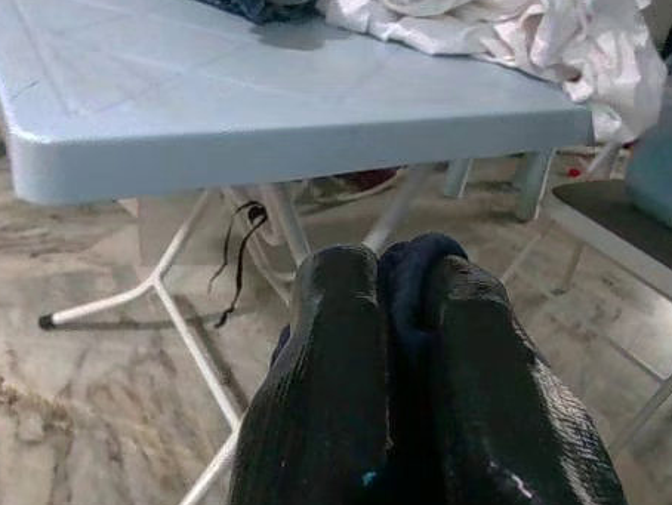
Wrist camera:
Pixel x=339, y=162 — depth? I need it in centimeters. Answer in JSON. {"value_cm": 42.0}
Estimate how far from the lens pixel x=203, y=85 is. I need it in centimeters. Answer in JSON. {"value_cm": 42.3}
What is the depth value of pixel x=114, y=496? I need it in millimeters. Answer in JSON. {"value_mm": 907}
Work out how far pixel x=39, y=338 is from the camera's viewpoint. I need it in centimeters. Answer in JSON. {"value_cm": 109.9}
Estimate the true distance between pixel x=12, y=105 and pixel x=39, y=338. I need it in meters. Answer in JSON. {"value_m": 0.864}
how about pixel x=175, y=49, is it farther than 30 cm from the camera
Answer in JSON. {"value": true}
